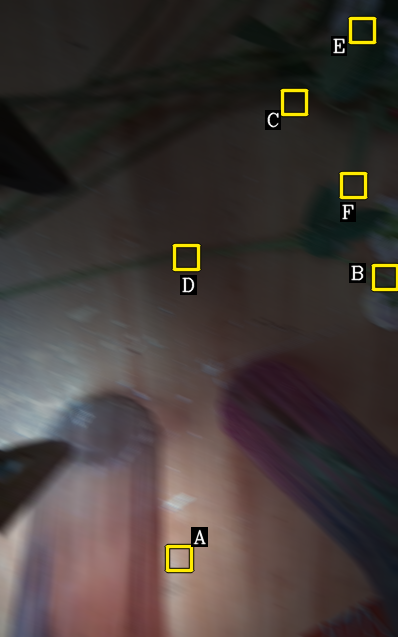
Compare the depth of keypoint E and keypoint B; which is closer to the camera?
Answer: Keypoint E.
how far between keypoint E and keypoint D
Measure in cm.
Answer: Approximately 21.1 centimetres.
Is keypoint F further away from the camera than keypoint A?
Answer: No.
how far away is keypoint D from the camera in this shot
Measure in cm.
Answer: Approximately 25.1 centimetres.
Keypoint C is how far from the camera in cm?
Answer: Approximately 24.7 centimetres.
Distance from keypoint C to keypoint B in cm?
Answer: Approximately 21.8 centimetres.
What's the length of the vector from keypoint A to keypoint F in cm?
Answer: Approximately 51.5 centimetres.
